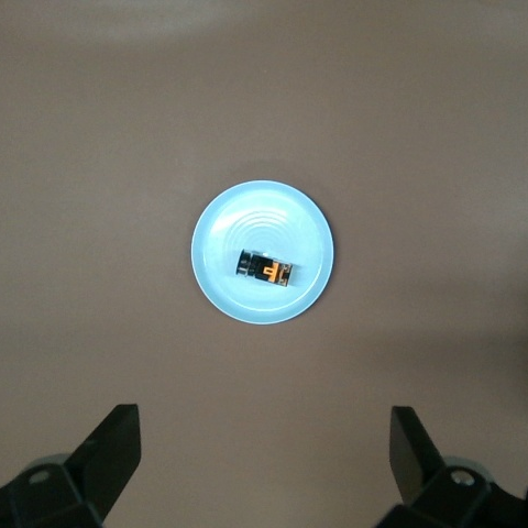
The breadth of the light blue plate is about 19 cm.
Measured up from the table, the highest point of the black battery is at 4 cm.
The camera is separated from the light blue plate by 56 cm.
